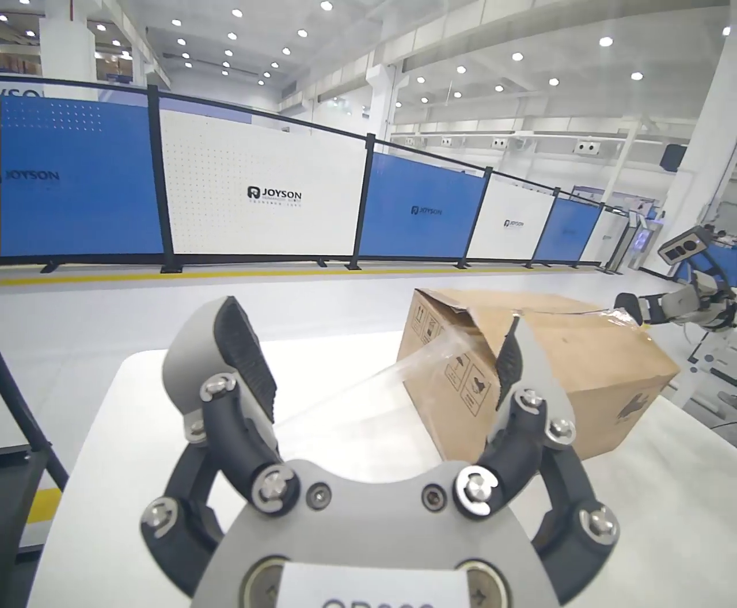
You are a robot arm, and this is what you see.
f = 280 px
**What's the as-the-crow-flies distance from the surface at column 375, row 126 to the surface at column 619, row 371?**
9.39 metres

**What's the as-the-crow-flies distance from the surface at column 549, row 72 to the surface at column 551, row 50?**
0.53 metres

**What's the as-the-crow-flies distance from the surface at column 528, row 158 to the surface at column 288, row 206?**
8.48 metres

**Depth to the surface at column 551, row 50, please.**
6.82 metres

